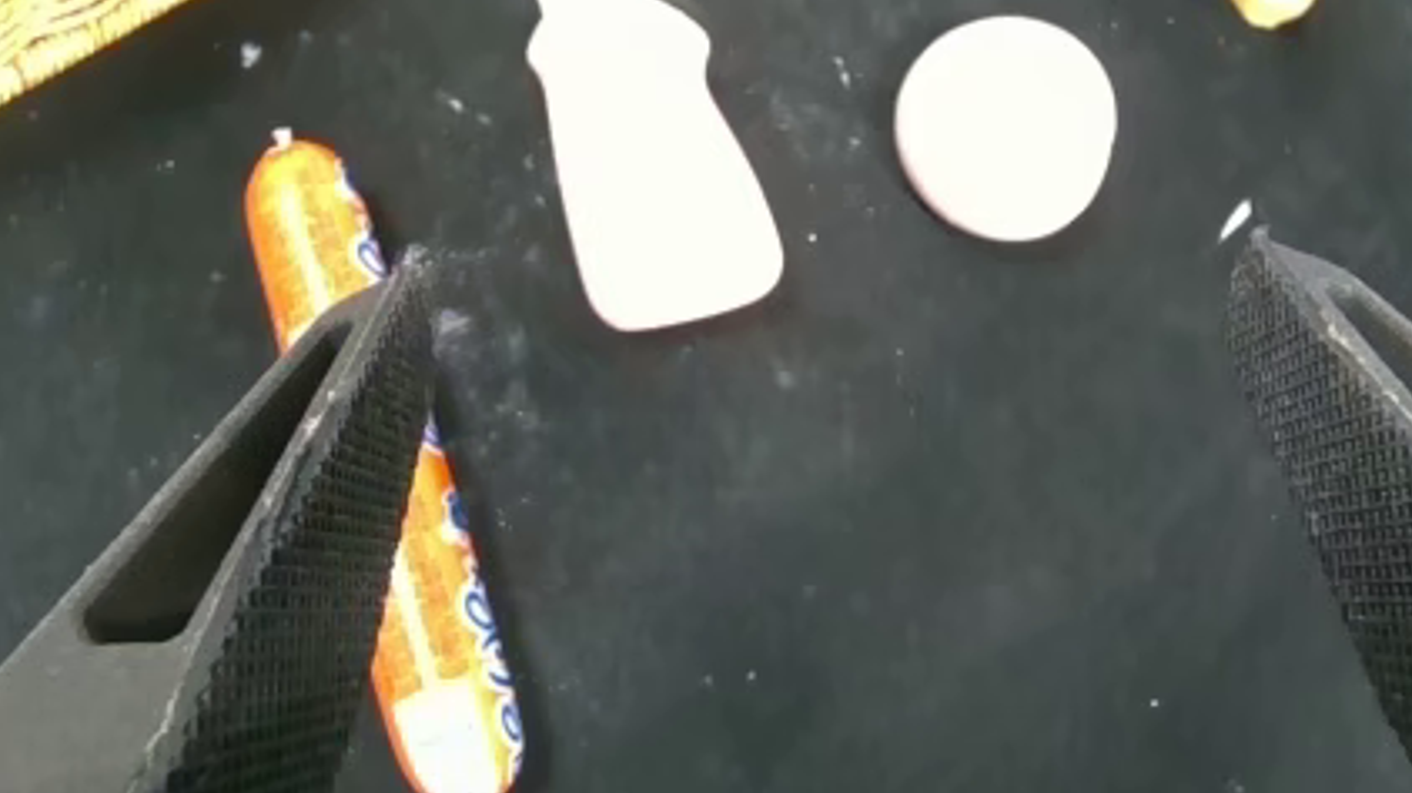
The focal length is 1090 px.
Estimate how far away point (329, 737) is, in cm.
9.1
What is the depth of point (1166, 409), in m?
0.341
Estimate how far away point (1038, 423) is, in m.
0.326
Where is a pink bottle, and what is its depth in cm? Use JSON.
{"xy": [650, 152], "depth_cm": 29.2}
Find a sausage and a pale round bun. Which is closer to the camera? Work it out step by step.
Sausage: at (436, 627), depth ≈ 23.9 cm
Pale round bun: at (1005, 125), depth ≈ 32.3 cm
Compare the depths: 23.9 < 32.3
Closer to the camera: sausage
